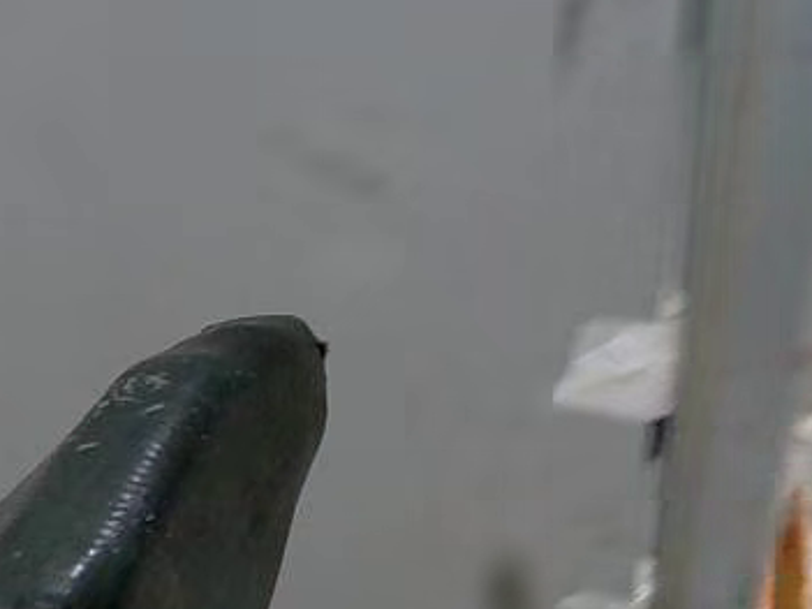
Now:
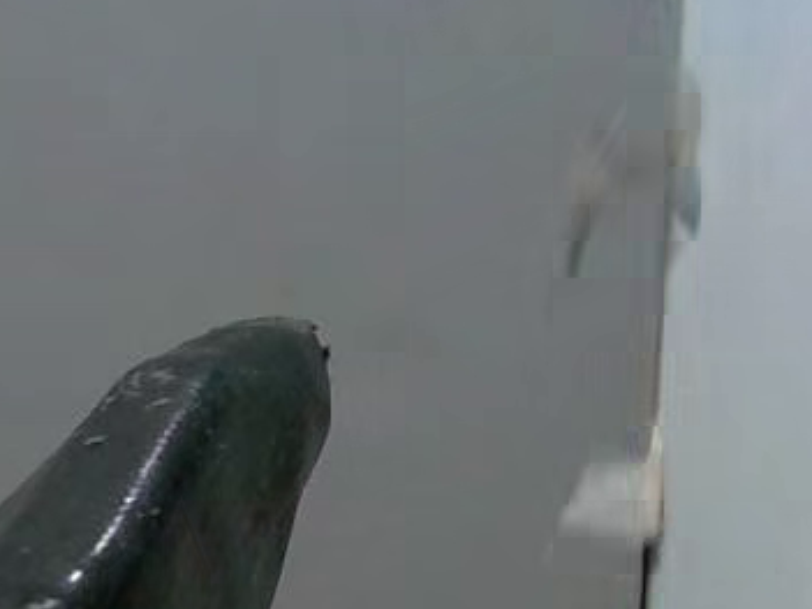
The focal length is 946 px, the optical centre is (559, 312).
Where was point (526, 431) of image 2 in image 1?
[513, 289]
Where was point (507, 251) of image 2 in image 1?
[488, 53]
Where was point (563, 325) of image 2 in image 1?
[559, 152]
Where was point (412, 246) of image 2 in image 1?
[364, 49]
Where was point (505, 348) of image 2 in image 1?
[486, 183]
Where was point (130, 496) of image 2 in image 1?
on the gripper
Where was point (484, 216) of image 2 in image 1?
[457, 5]
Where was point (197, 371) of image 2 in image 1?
on the gripper
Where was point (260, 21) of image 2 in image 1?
out of view
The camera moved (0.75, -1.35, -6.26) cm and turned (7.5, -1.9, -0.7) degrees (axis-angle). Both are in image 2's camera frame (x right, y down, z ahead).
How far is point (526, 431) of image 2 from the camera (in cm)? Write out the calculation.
In image 1: (513, 289)
Lens distortion: small
Without the rotation = (513, 289) rotated by (-7.5, 1.9, 0.7) degrees = (544, 413)
Shift in x = 544 - 526 = 18 px
Pixels from centre = 544 - 559 = -15 px
Depth = (focal length · move right - pixels from centre · move ahead) / shift = (946 · 0.75 - (-15) · (-6.26)) / 18 = (709.5 - 93.9) / 18 = 615.6 / 18 = 34.2 cm
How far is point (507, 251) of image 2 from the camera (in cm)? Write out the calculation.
In image 1: (488, 53)
Lens distortion: small
Without the rotation = (488, 53) rotated by (-7.5, 1.9, 0.7) degrees = (523, 182)
Shift in y = 182 - 251 = -69 px
Pixels from centre = 182 - 312 = -130 px
Depth = (focal length · move down - pixels from centre · move ahead) / shift = (946 · (-1.35) - (-130) · (-6.26)) / (-69) = (-1277.1 - 813.8) / (-69) = -2090.9 / (-69) = 30.3 cm
